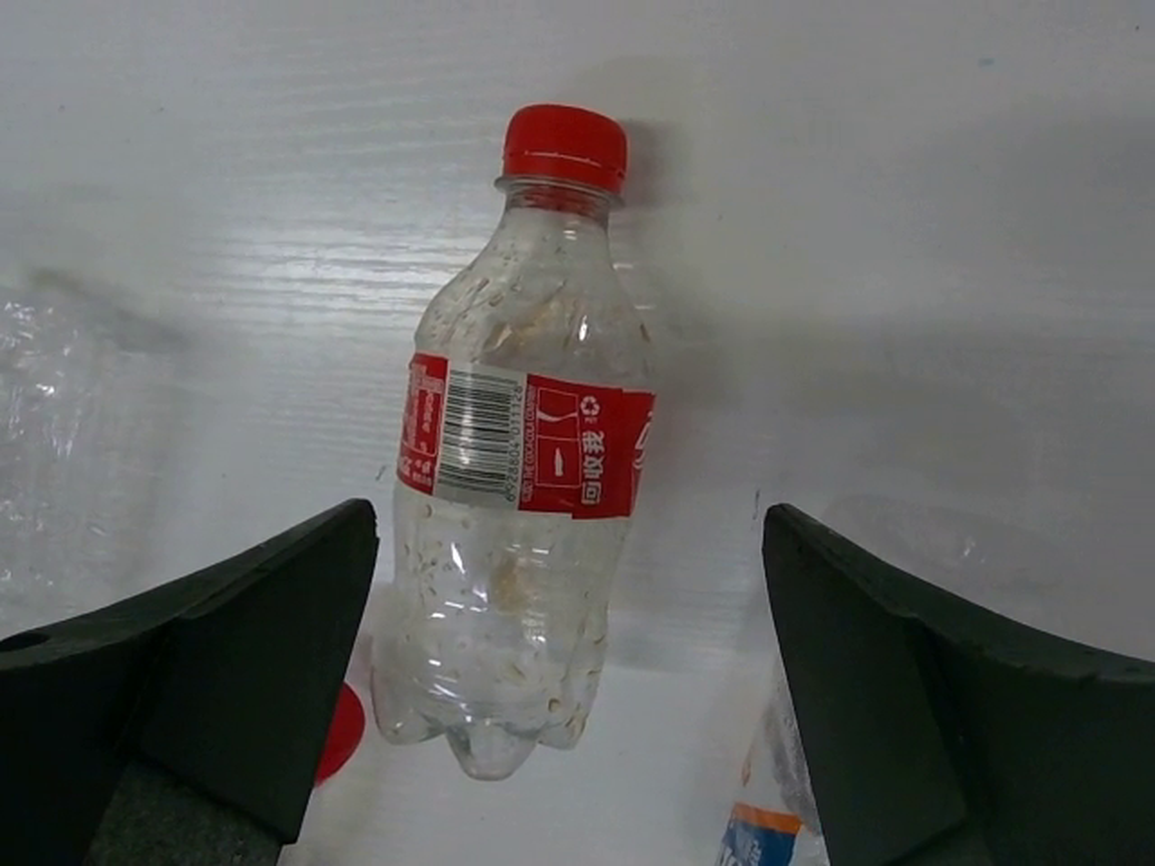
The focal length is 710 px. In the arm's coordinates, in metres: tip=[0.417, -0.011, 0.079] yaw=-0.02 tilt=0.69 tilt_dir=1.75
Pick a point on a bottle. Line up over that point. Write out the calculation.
Bottle: at (531, 397)
Spot straight below the gripper: (574, 505)
Gap right in the picture ≈ -0.010 m
Gap up in the picture ≈ 0.024 m
Picture right, in the arm's axes = (cos(yaw), sin(yaw)) = (cos(-0.02), sin(-0.02)) = (1.000, -0.020)
Picture up, in the arm's axes = (-sin(yaw), cos(yaw)) = (0.020, 1.000)
Move = gap right × picture right + gap up × picture up = -0.010 × (1.000, -0.020) + 0.024 × (0.020, 1.000) = (-0.010, 0.024) m
Target = tip + move = (0.417, -0.011) + (-0.010, 0.024) = (0.407, 0.013) m
Distance to move = √((-0.010)² + 0.024²) = 0.026 m
Lined up before the move (within 0.02 m)? 0.026 ≥ 0.02, so no
